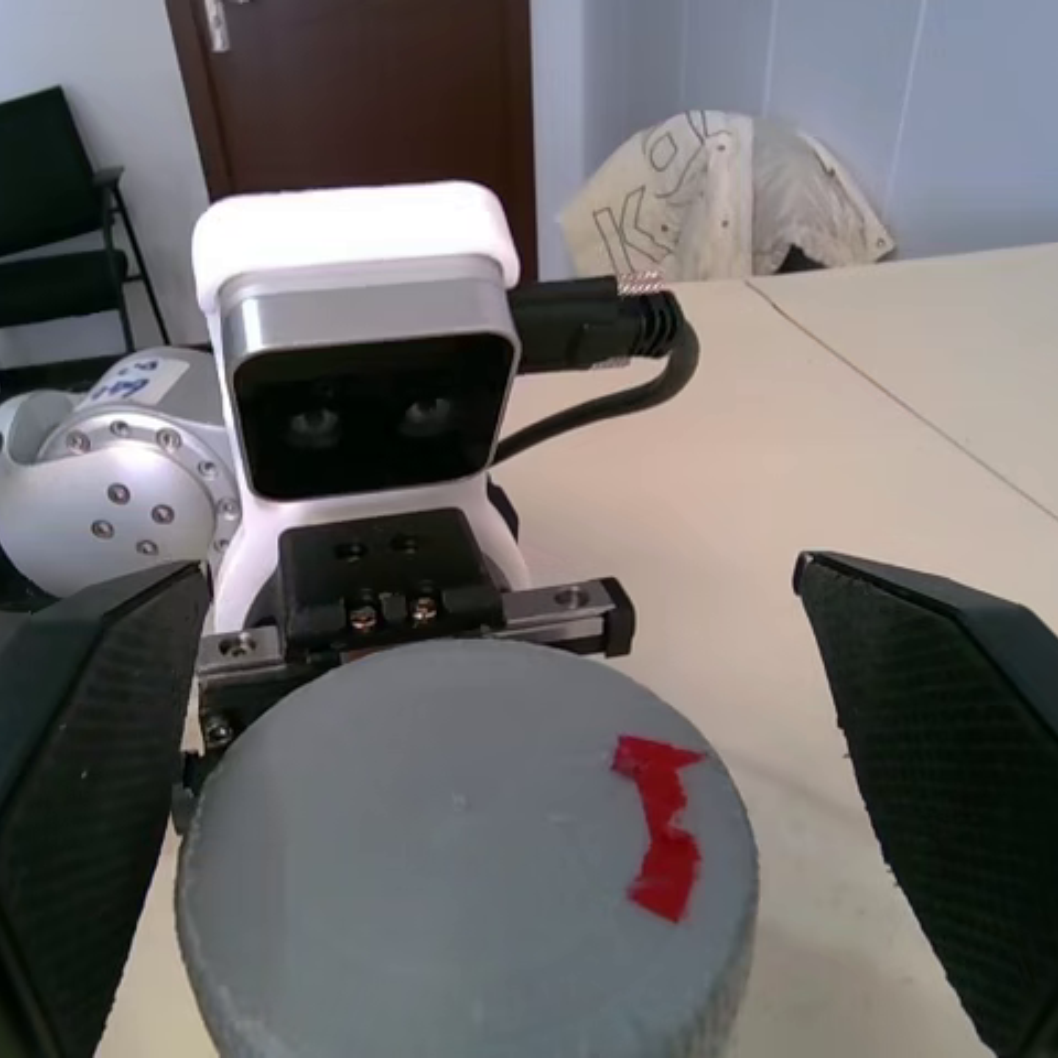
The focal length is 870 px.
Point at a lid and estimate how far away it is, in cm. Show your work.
Pixel: (468, 880)
Edge pixels: (181, 849), (757, 849)
Size in the image = 757 - 181 = 576 px
True size ~ 4.9 cm
Depth = focal length * true size / size in the image = 870 * 4.9 / 576 = 7.4 cm
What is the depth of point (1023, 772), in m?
0.06
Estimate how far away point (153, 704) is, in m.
0.08
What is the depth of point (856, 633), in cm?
8.9
